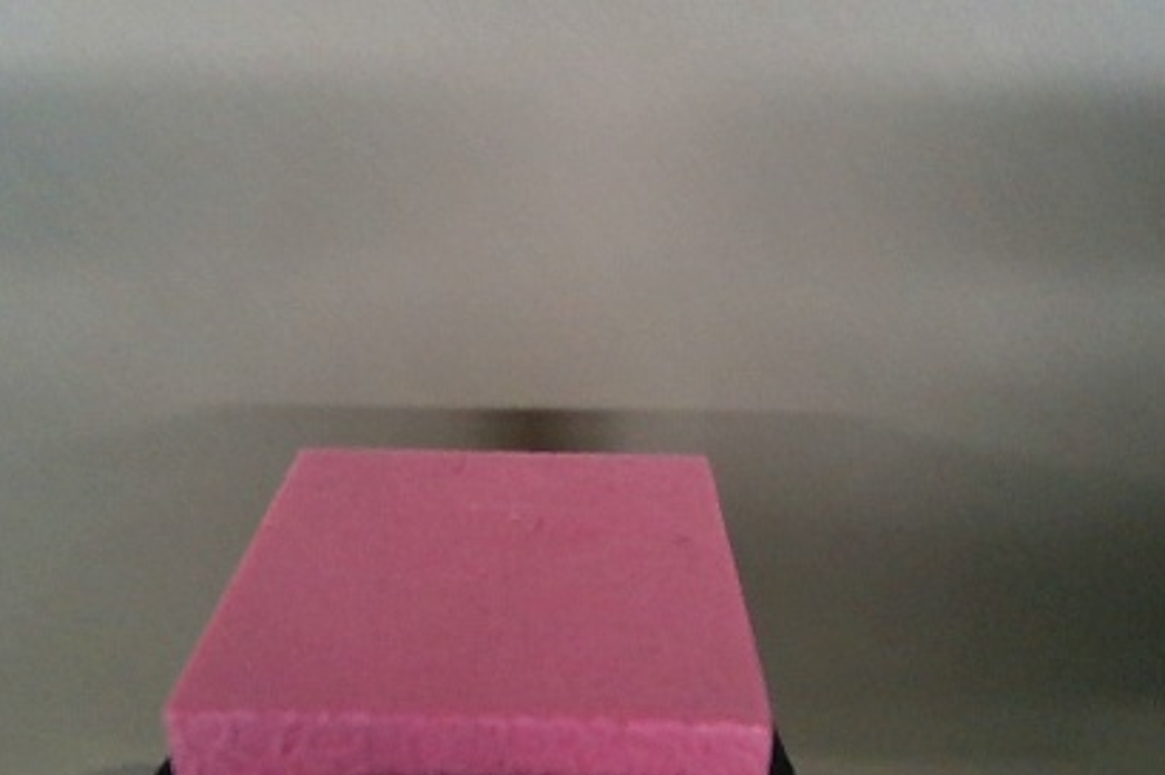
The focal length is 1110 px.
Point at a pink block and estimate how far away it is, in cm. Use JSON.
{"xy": [473, 716], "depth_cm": 10.8}
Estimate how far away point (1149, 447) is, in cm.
19.3
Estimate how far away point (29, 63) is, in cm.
17.9
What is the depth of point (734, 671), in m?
0.12
